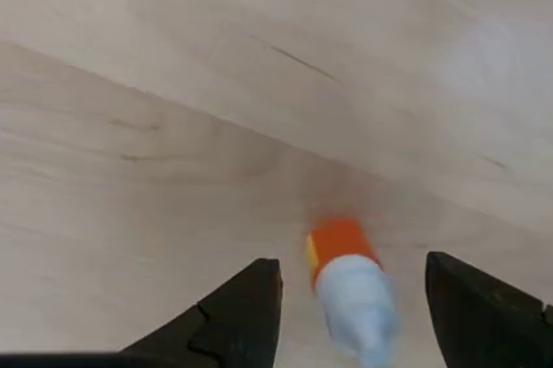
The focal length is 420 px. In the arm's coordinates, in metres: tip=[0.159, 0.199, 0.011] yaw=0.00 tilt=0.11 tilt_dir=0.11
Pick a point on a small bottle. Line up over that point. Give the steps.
Small bottle: pixel (350, 289)
Spot straight below the gripper: (355, 267)
Error right in the picture: about -0.005 m
Error up in the picture: about 0.005 m (measured parallel to the ground, though from here the point appears below the landing spot)
Picture right, in the arm's axes = (cos(yaw), sin(yaw)) = (cos(0.00), sin(0.00)) = (1.000, 0.000)
Picture up, in the arm's axes = (-sin(yaw), cos(yaw)) = (0.000, 1.000)
Move = error right * picture right + error up * picture up = -0.005 * (1.000, 0.000) + 0.005 * (0.000, 1.000) = (-0.005, 0.005) m
New position = tip + move = (0.159, 0.199) + (-0.005, 0.005) = (0.154, 0.204) m
Distance to move = sqrt((-0.005)^2 + 0.005^2) = 0.007 m
Already lined up (within 0.02 m)? 0.007 < 0.02, so yes
